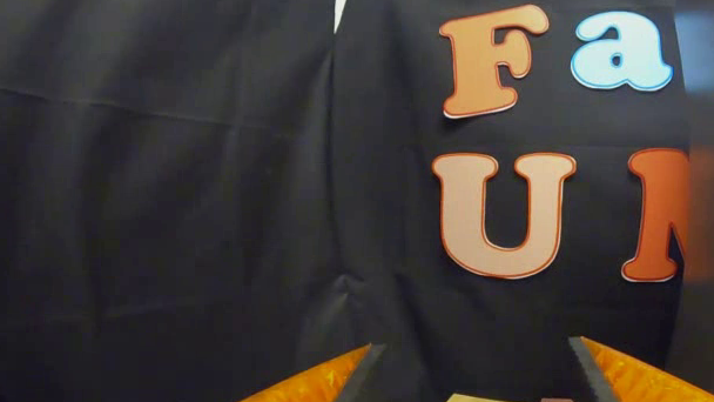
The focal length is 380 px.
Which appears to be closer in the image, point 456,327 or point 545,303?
point 545,303

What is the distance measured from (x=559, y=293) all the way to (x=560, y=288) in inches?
0.50

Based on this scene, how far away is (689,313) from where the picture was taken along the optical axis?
39.3cm

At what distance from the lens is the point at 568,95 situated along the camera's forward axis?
2.123 ft

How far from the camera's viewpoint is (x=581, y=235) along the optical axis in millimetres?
639

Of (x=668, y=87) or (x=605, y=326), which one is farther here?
(x=605, y=326)

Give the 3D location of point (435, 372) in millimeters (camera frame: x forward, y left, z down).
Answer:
(905, -175, 526)

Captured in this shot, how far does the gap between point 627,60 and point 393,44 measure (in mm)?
589

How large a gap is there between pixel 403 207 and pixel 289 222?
278 mm

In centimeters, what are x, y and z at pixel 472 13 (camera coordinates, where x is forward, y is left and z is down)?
(78.7, -25.6, -52.7)

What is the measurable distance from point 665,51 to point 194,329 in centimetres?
114.7

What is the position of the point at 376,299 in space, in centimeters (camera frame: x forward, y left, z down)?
(91.8, -3.8, 27.8)

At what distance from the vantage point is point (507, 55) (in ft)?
2.390

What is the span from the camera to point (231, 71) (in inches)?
28.67

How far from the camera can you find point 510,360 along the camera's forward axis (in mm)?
759

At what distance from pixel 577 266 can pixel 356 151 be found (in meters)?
0.595

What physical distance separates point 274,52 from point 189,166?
1.185 ft

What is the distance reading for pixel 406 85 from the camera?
892mm

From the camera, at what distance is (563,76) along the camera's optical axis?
25.71 inches

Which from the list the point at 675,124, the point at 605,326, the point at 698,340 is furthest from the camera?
the point at 605,326

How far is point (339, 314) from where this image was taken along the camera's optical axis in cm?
90.7

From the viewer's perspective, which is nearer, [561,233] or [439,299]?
[561,233]

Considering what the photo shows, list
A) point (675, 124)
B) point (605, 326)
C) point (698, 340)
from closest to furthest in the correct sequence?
point (698, 340) < point (675, 124) < point (605, 326)
